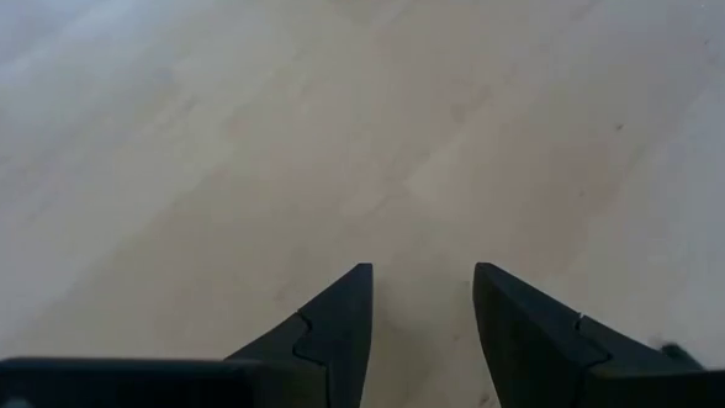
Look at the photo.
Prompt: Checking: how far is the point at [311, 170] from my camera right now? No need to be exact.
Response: 0.13 meters

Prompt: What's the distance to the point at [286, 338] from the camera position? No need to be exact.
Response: 0.06 meters

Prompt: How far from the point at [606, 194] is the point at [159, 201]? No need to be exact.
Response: 0.14 meters

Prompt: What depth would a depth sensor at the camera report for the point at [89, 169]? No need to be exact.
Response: 0.14 meters

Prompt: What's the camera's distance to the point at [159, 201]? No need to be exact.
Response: 0.13 meters

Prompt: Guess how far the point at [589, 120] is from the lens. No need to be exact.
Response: 0.13 meters

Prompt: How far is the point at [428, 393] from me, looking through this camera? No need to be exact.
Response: 0.11 meters

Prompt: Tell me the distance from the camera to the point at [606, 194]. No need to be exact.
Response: 0.12 meters

